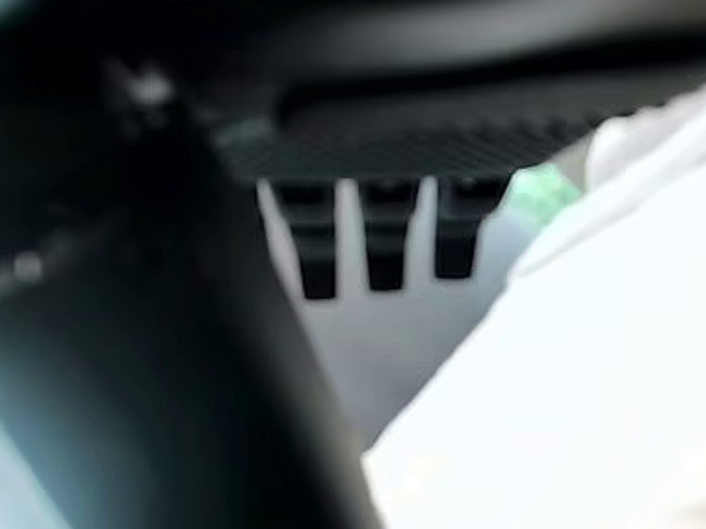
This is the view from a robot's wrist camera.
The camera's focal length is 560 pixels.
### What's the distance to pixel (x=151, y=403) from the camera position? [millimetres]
70 millimetres

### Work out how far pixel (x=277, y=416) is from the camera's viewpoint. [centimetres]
7.4 centimetres

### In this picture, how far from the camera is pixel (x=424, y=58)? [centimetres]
5.8 centimetres

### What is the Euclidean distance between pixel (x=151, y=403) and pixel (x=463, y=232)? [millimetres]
123 millimetres

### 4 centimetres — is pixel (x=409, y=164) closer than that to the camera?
no

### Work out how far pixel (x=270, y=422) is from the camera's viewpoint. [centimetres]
7.4 centimetres

